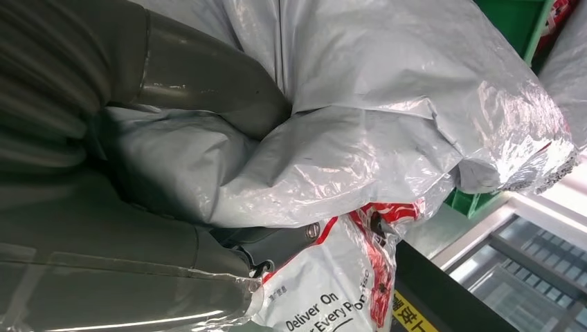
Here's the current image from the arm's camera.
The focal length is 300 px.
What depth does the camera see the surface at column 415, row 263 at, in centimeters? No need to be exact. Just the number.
31
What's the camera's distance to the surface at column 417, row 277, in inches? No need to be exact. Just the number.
12
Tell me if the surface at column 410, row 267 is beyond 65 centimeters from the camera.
No.
